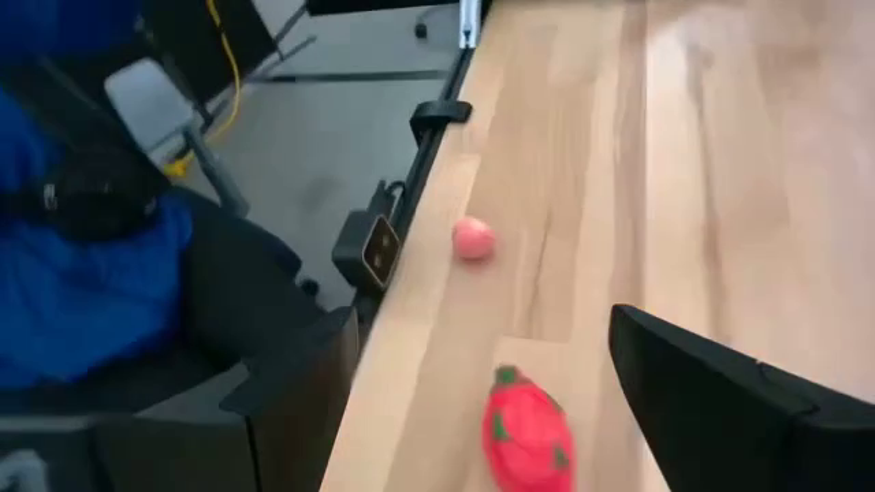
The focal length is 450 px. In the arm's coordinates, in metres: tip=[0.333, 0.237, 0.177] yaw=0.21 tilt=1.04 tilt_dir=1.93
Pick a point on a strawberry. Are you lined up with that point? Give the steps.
Strawberry: at (528, 438)
Going straight down, the gripper lands at: (529, 456)
Offset right in the image ≈ 0.001 m
Offset up in the image ≈ 0.008 m
Image right, in the arm's axes = (cos(yaw), sin(yaw)) = (cos(0.21), sin(0.21)) = (0.978, 0.208)
Image up, in the arm's axes = (-sin(yaw), cos(yaw)) = (-0.208, 0.978)
Move = offset right × image right + offset up × image up = 0.001 × (0.978, 0.208) + 0.008 × (-0.208, 0.978) = (-0.001, 0.008) m
New position = tip + move = (0.333, 0.237) + (-0.001, 0.008) = (0.332, 0.245) m
Distance to move = √((-0.001)² + 0.008²) = 0.008 m
Lined up (within 0.02 m)? 0.008 < 0.02, so yes
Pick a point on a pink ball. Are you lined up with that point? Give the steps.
Pink ball: at (473, 238)
Going straight down, the gripper lands at: (529, 456)
Offset right in the image ≈ -0.023 m
Offset up in the image ≈ 0.154 m
Image right, in the arm's axes = (cos(yaw), sin(yaw)) = (cos(0.21), sin(0.21)) = (0.978, 0.208)
Image up, in the arm's axes = (-sin(yaw), cos(yaw)) = (-0.208, 0.978)
Move = offset right × image right + offset up × image up = -0.023 × (0.978, 0.208) + 0.154 × (-0.208, 0.978) = (-0.055, 0.146) m
New position = tip + move = (0.333, 0.237) + (-0.055, 0.146) = (0.278, 0.383) m
Distance to move = √((-0.055)² + 0.146²) = 0.156 m
Lined up (within 0.02 m)? 0.156 ≥ 0.02, so no
